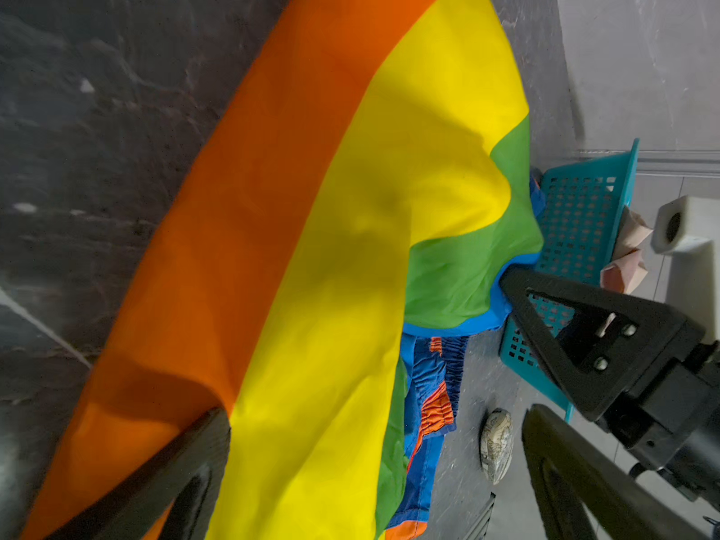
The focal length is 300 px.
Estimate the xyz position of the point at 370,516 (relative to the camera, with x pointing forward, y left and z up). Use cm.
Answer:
(12.9, -0.5, -9.6)

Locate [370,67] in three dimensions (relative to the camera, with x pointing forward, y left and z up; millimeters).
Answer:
(103, -4, 66)

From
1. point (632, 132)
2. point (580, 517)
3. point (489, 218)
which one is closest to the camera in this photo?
point (580, 517)

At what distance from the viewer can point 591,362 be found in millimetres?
162

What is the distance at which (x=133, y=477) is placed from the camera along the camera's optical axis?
6.8 cm

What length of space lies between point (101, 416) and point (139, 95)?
88 mm

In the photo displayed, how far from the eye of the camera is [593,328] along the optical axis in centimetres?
17.8

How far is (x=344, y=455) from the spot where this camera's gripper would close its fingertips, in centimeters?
3.0

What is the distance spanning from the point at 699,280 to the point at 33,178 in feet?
0.96

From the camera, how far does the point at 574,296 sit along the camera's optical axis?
171 mm

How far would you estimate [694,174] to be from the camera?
0.54m

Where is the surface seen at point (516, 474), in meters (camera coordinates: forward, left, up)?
(0.640, -0.336, -0.407)

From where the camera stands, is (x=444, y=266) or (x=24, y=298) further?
(x=444, y=266)

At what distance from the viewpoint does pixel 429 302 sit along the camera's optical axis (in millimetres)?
152

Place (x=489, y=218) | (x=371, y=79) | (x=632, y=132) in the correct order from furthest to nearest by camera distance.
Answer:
1. (x=632, y=132)
2. (x=489, y=218)
3. (x=371, y=79)

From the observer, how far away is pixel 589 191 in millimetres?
373

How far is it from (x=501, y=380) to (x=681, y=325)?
1.277 ft

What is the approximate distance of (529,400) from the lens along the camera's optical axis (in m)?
0.64

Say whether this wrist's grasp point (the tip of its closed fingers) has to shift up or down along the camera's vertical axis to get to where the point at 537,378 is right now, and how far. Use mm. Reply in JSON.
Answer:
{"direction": "down", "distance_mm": 90}

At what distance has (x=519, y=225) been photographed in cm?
15.6

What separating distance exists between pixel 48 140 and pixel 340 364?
0.10m

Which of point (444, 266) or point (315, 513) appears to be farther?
point (444, 266)

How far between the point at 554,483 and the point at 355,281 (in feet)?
0.26

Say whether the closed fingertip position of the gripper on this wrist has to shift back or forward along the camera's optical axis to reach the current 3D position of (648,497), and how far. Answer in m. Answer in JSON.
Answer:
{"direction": "back", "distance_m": 0.041}

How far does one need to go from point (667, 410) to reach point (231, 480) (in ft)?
0.64

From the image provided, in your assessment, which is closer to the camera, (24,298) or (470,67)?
(24,298)

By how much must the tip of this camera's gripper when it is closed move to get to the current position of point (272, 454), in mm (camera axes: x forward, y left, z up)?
(10, 34, -11)
